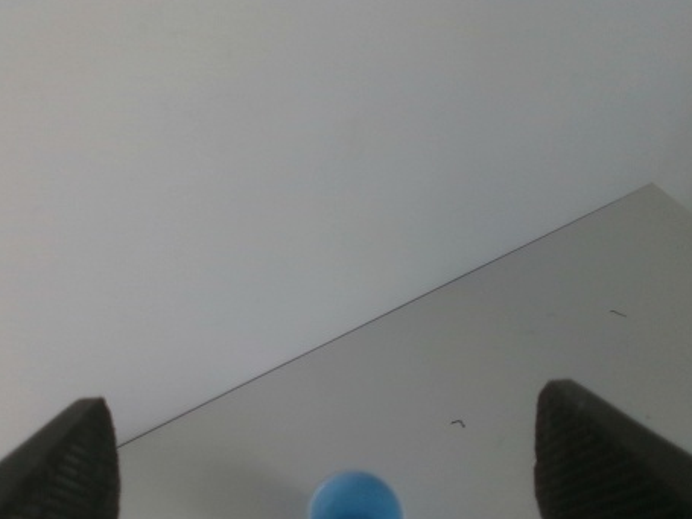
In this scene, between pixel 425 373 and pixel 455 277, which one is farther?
pixel 455 277

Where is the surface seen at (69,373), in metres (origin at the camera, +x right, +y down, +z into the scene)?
(-0.210, 0.087, 0.514)

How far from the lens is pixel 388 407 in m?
0.65

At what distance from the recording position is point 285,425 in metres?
0.64

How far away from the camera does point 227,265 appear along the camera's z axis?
530 mm

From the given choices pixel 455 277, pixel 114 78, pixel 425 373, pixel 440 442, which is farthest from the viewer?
pixel 455 277

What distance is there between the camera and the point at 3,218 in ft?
1.28

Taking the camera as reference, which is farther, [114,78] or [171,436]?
[171,436]

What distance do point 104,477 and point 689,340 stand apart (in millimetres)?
700

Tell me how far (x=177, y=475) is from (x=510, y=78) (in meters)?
0.44

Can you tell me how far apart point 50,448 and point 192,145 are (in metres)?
0.35

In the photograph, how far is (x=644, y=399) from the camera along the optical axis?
654mm

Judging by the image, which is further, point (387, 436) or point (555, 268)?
point (555, 268)

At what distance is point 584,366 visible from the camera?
2.228 feet

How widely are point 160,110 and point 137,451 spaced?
35.7 cm

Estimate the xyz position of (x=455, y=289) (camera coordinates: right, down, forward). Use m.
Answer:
(0.117, 0.033, 0.743)

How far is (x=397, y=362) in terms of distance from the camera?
0.69 m

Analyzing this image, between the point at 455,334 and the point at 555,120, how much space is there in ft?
0.75

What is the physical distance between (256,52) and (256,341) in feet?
0.96

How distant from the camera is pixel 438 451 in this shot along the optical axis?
2.041 ft

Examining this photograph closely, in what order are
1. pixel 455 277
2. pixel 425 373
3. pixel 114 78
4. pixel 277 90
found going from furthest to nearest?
pixel 455 277, pixel 425 373, pixel 277 90, pixel 114 78

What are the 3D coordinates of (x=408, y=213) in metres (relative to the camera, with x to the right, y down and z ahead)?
(0.055, -0.041, 0.613)

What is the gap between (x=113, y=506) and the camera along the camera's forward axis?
0.369 feet
